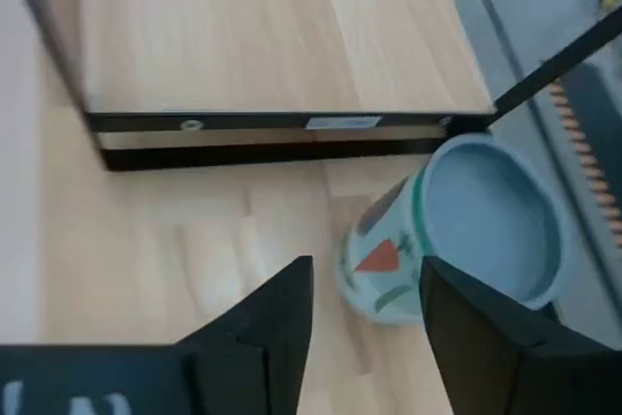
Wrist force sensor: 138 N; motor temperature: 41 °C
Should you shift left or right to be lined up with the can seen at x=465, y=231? Right.
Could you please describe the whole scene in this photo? A pale blue-green, cup-like container with a coloured pattern on its side sits on a light wood-grain surface, in front of the dark fingers of a gripper. Behind it is a black-framed structure with a light wood-grain panel. The edges of the view are somewhat blurry.
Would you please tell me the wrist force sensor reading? 138 N
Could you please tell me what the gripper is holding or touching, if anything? It doesn't appear to be holding anything.
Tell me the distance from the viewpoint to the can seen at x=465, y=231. 13.0 cm.
